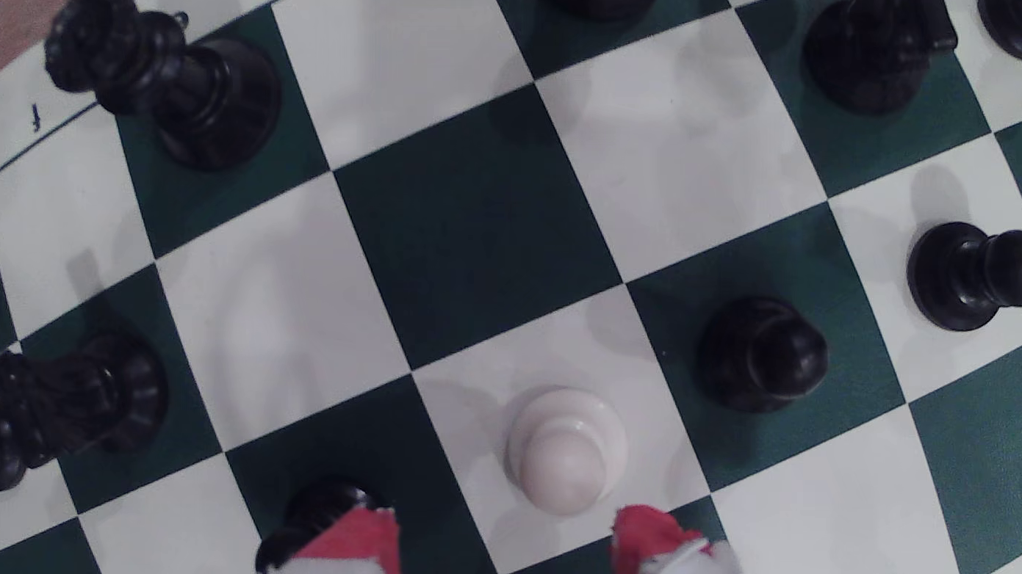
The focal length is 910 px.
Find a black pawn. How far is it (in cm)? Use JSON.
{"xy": [979, 274], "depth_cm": 12.1}
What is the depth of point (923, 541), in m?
0.141
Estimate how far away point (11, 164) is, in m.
0.153
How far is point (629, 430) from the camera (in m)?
0.145
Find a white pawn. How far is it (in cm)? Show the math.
Pixel: (568, 447)
Edge pixels: (521, 489), (612, 409)
Apparent size = sqrt((612 - 521)**2 + (489 - 409)**2) = 121 px
Actual size ~ 1.9 cm
Depth = focal length * actual size / apparent size = 910 * 1.9 / 121 = 14.3 cm
